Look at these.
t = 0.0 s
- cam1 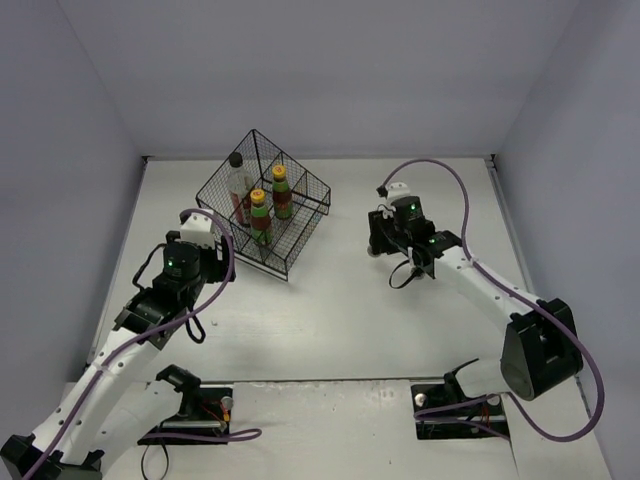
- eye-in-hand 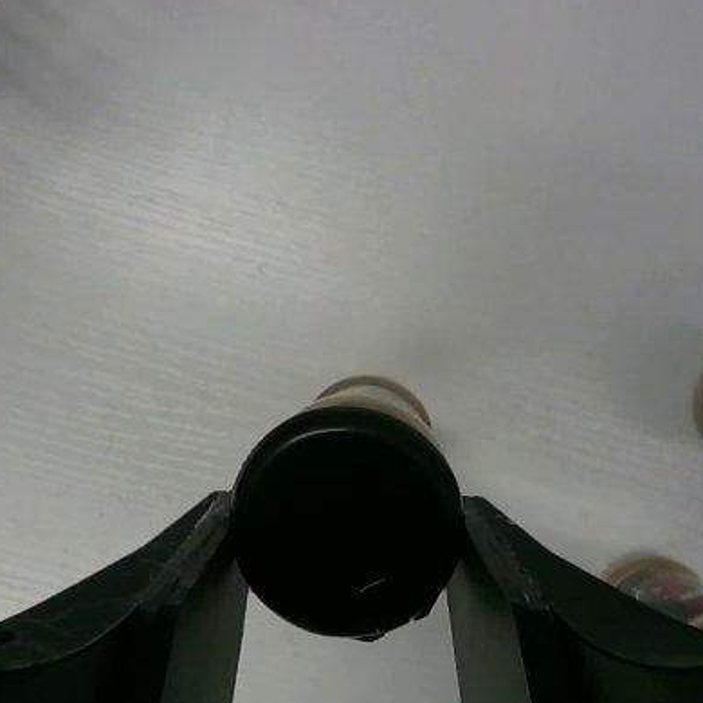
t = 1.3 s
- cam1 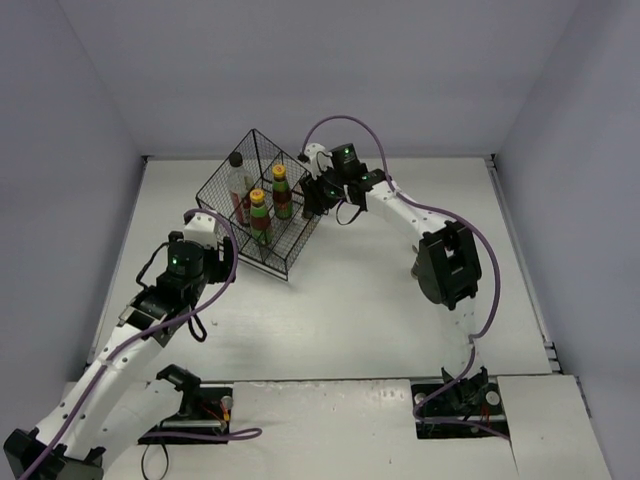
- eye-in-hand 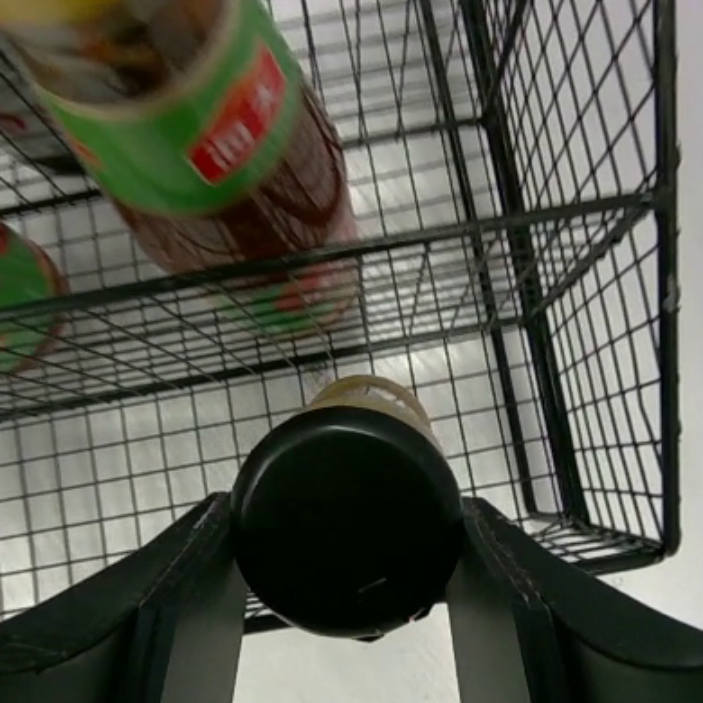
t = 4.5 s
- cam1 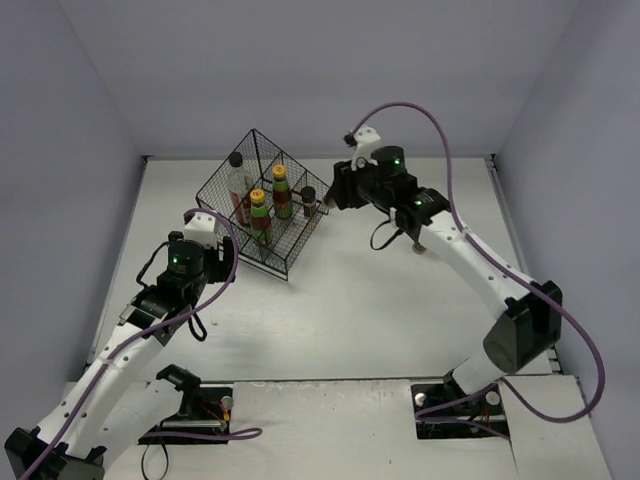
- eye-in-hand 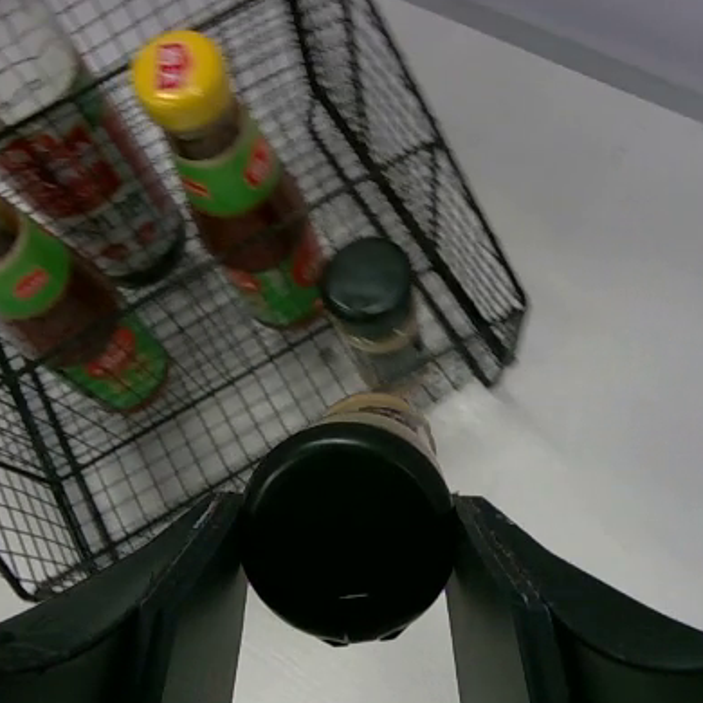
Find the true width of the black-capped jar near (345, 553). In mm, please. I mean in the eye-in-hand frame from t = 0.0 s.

40 mm

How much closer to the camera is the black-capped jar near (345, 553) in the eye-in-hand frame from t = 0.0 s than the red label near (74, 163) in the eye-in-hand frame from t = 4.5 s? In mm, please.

189 mm

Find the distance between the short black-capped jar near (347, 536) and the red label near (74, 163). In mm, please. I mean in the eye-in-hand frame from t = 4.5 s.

255 mm

